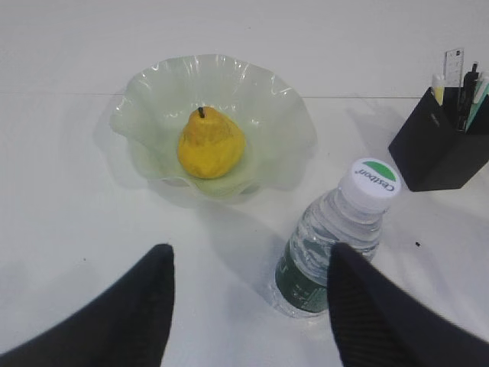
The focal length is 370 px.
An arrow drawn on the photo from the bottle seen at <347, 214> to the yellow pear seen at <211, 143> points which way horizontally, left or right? left
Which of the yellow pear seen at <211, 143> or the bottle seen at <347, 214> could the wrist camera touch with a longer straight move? the yellow pear
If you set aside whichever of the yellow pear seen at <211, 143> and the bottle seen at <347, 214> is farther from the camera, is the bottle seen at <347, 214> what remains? yes
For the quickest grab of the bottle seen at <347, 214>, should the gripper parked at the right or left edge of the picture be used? right
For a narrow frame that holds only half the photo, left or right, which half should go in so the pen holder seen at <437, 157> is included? right
